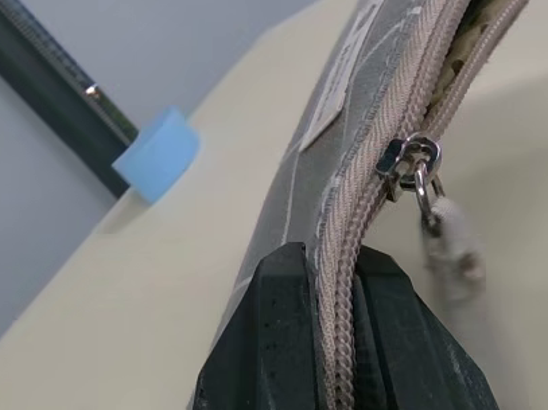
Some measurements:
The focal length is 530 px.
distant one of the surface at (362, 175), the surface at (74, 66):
the surface at (74, 66)
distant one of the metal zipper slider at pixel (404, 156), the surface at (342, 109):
the surface at (342, 109)
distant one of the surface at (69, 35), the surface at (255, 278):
the surface at (69, 35)
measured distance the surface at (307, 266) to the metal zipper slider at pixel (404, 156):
2.3 centimeters
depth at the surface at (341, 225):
7.7 centimeters
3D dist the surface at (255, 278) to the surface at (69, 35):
84.8 centimeters
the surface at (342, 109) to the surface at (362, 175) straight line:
3.0 centimeters
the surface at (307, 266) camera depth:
7.8 centimeters
